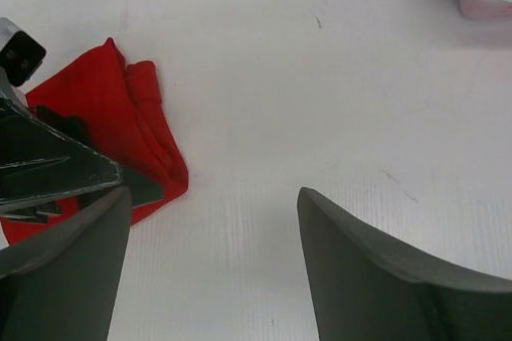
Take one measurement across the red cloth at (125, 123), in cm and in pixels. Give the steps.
Actual size ≈ 18.3 cm
Edge pixels: (72, 63), (185, 190)
Apparent size = √((185 - 72)² + (190 - 63)²) = 170 px
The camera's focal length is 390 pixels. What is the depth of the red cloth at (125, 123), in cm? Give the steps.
Distance from the camera = focal length × actual size / apparent size = 390 × 18.3 / 170 = 42.0 cm
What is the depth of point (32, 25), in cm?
47.5
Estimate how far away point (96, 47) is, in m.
0.415
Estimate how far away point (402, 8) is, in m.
0.386
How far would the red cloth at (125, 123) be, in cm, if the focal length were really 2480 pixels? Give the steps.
Distance from the camera = focal length × actual size / apparent size = 2480 × 18.3 / 170 = 267.0 cm
